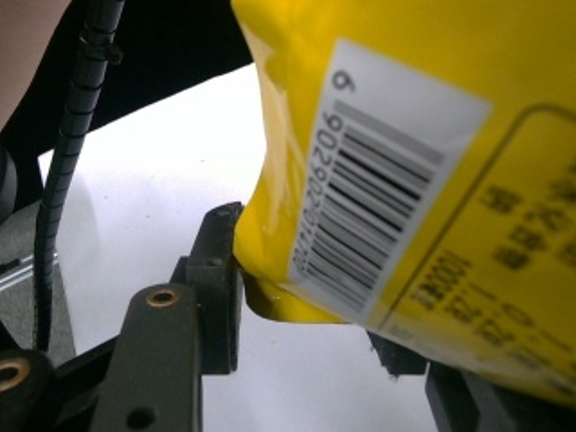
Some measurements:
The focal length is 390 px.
**Compare the depth of the point at (342, 368) and the point at (402, 38). Which is farther? Answer in JSON.**
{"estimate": "point at (342, 368)"}

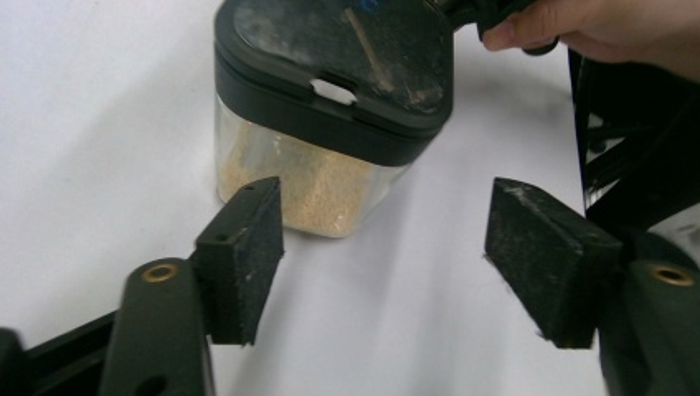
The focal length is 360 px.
**Compare the depth of the point at (227, 353) and the point at (382, 271). Which is farther? Answer in JSON.**
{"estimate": "point at (382, 271)"}

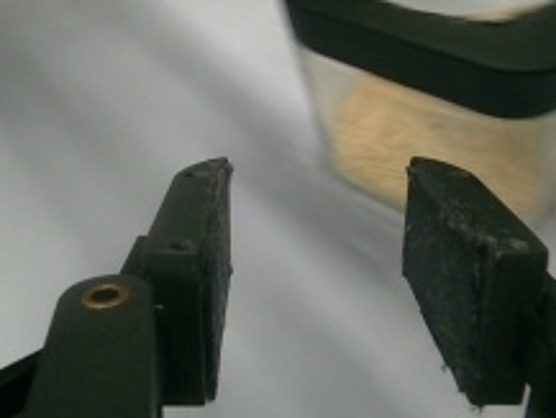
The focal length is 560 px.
**Compare the depth of the point at (183, 1) and the point at (544, 362). Which is farther? Answer in JSON.**
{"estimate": "point at (183, 1)"}

